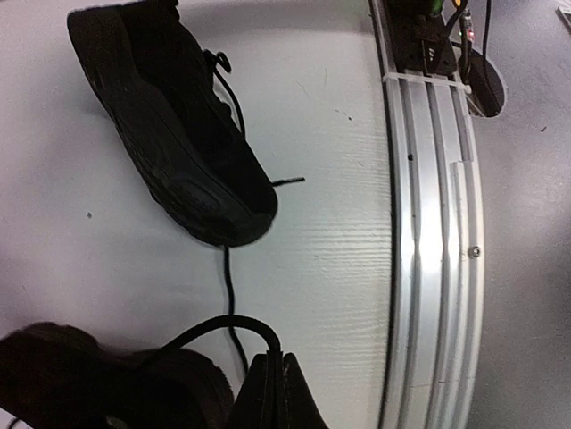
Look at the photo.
Prompt: Depth reading at the spot at <382, 296>? Give it in m.
Response: The depth is 0.244 metres.

Prompt: How far off is the spot at <531, 288> from whoever took this picture? Give it in m.
Response: Close to 0.231 metres.

Prompt: Let me know the depth of the spot at <503, 259>. Give it in m.
Response: It's roughly 0.236 metres from the lens.

Prompt: Is the spot at <382, 189> out past 0.12 metres from the camera? Yes or no?
Response: Yes.

Prompt: Straight-line distance, the spot at <503, 259> to the spot at <382, 189>? Give it in m.
Response: Approximately 0.145 metres.

